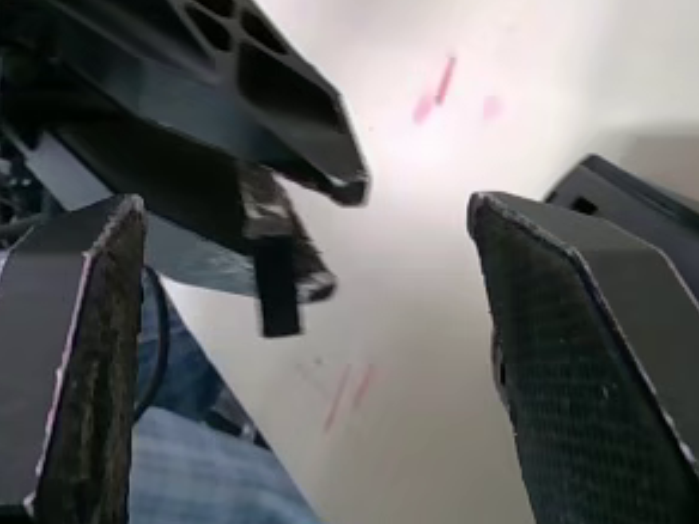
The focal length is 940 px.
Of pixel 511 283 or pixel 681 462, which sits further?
pixel 511 283

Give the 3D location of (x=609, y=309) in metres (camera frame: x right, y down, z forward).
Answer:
(0.019, 0.003, 0.075)

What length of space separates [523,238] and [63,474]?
49mm

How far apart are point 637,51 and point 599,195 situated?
0.174 ft

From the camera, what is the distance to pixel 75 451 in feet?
0.21

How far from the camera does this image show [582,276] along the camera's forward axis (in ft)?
0.26

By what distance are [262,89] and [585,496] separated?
7.7cm

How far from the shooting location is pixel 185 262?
0.14m

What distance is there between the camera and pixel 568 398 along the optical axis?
0.08m

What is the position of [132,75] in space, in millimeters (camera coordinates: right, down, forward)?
(-33, -28, 139)

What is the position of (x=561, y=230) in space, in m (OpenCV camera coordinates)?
(0.019, -0.003, 0.087)

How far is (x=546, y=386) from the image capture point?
0.09 metres

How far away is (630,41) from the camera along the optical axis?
21.9cm

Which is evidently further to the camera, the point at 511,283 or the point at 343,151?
the point at 343,151

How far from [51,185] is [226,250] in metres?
0.04

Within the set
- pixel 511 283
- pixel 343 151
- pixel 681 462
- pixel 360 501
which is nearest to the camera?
pixel 681 462

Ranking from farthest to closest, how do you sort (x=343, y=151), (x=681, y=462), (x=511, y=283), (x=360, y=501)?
1. (x=360, y=501)
2. (x=343, y=151)
3. (x=511, y=283)
4. (x=681, y=462)

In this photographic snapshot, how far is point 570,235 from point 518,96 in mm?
169

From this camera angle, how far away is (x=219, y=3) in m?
0.14

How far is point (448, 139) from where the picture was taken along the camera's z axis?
26.8cm

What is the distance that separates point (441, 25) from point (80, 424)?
9.02 inches

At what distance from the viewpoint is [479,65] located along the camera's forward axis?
0.856ft
